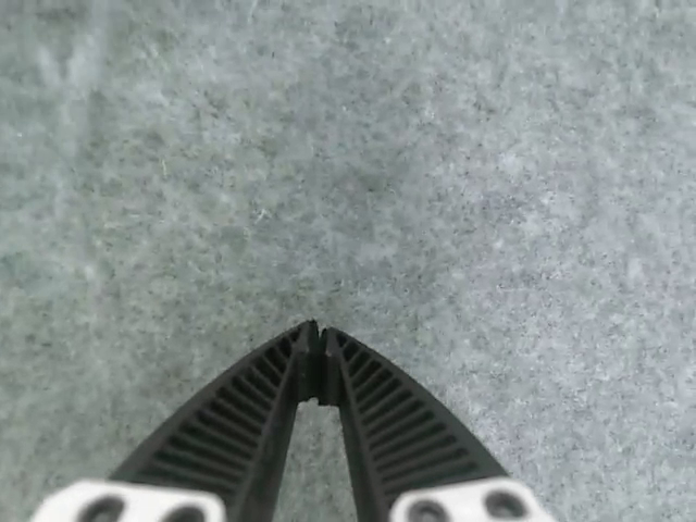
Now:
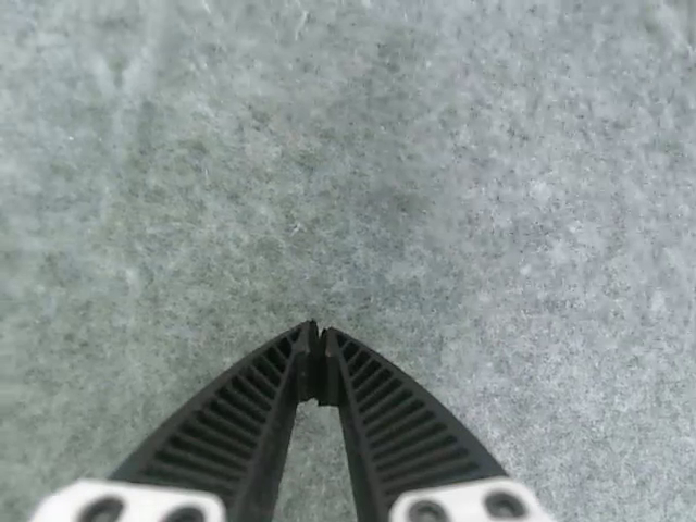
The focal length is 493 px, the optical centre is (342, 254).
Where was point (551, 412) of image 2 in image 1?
[532, 385]
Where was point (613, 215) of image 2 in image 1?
[586, 184]
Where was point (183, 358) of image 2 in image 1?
[150, 353]
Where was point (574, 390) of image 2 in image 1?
[555, 362]
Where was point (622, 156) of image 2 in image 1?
[592, 123]
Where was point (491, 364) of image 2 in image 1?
[468, 341]
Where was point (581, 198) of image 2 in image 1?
[552, 168]
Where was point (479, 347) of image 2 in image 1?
[455, 324]
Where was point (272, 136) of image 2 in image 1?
[230, 122]
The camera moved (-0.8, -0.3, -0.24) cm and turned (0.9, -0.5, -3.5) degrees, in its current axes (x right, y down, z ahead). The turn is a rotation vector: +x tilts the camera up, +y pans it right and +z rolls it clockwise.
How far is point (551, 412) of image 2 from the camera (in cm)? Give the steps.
In image 1: (532, 385)
Lens distortion: small
Without the rotation = (532, 385) rotated by (-0.9, 0.5, 3.5) degrees = (529, 405)
Parallax in x = 529 - 551 = -22 px
Pixels from centre = 529 - 342 = 187 px
Depth = (focal length · move right - pixels from centre · move ahead) / parallax = (493 · (-0.8) - 187 · (-0.24)) / (-22) = (-394.4 - (-44.88)) / (-22) = -349.52 / (-22) = 15.9 cm
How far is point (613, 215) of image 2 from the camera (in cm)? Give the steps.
In image 1: (586, 184)
Lens distortion: small
Without the rotation = (586, 184) rotated by (-0.9, 0.5, 3.5) degrees = (595, 207)
Parallax in x = 595 - 613 = -18 px
Pixels from centre = 595 - 342 = 253 px
Depth = (focal length · move right - pixels from centre · move ahead) / parallax = (493 · (-0.8) - 253 · (-0.24)) / (-18) = (-394.4 - (-60.72)) / (-18) = -333.68 / (-18) = 18.5 cm
